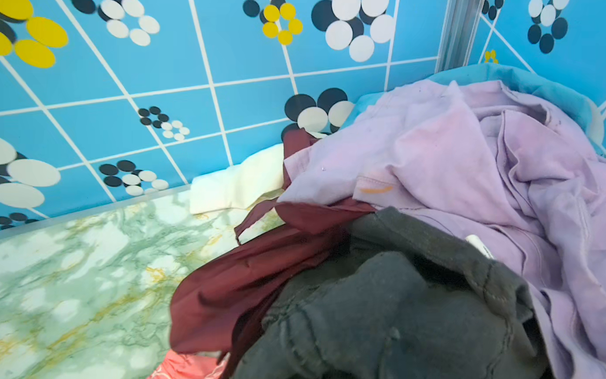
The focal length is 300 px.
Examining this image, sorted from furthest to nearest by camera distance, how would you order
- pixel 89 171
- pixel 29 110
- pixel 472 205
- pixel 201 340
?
pixel 89 171 → pixel 29 110 → pixel 472 205 → pixel 201 340

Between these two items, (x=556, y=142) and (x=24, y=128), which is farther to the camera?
(x=24, y=128)

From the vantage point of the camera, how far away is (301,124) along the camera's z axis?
54.5 cm

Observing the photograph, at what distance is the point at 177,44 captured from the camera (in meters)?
0.42

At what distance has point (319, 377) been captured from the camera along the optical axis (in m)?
0.08

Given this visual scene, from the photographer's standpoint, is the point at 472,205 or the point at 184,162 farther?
the point at 184,162

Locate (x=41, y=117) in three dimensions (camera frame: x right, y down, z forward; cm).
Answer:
(-34.1, -9.4, 47.8)

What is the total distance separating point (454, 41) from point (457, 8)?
1.76 inches

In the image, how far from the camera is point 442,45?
1.464 feet

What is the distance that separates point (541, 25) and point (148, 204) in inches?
24.75

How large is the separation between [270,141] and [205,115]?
0.376ft

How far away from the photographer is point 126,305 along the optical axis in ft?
1.54

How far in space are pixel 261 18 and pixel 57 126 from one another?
32.2cm

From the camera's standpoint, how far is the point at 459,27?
0.40m

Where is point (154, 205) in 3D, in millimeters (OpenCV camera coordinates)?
(-240, 24, 561)

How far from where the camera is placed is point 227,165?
59.1 cm

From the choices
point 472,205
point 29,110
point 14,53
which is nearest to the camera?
point 472,205

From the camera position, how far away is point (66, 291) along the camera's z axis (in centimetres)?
50.0

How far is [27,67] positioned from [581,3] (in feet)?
2.06

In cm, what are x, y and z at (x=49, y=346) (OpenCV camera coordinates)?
(-31.0, 18.4, 46.0)

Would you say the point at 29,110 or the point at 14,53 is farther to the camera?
the point at 29,110

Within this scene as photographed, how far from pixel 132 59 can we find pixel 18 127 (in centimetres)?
18.5

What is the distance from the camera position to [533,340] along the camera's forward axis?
84 mm
